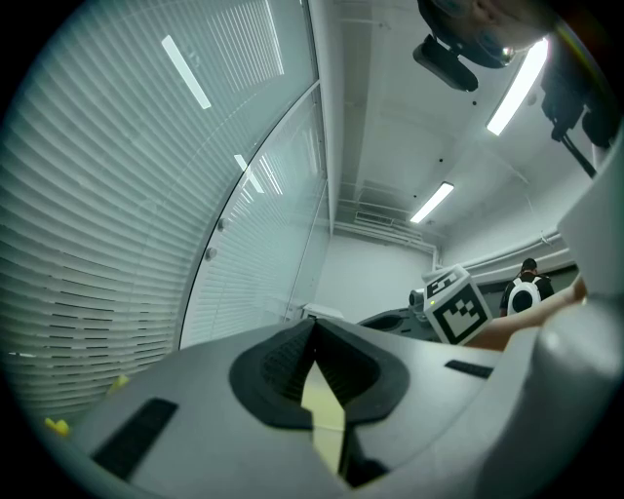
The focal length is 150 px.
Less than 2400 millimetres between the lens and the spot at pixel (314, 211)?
Yes
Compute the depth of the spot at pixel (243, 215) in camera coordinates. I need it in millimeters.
513 millimetres
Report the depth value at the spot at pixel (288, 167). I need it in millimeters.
737 millimetres
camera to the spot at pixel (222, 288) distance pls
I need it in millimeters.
490 millimetres
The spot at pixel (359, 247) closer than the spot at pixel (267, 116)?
No
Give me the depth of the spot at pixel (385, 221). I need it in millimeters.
3200 millimetres
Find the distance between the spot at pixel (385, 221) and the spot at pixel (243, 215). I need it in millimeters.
3361 millimetres
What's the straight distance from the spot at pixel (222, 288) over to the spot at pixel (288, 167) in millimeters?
674 millimetres
